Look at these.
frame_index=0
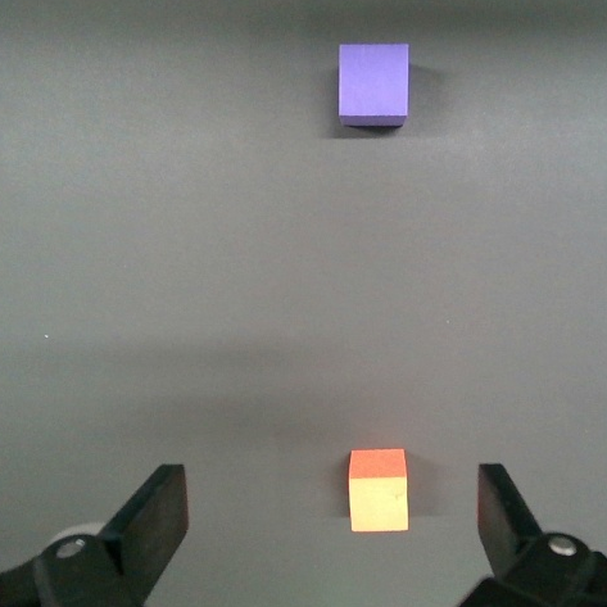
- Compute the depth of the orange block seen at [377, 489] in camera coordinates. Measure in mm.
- Somewhere near 511 mm.
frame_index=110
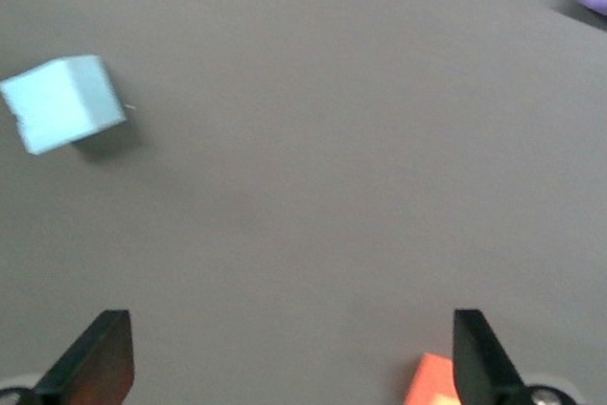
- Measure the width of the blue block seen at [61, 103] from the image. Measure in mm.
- Around 83 mm, I'd say.
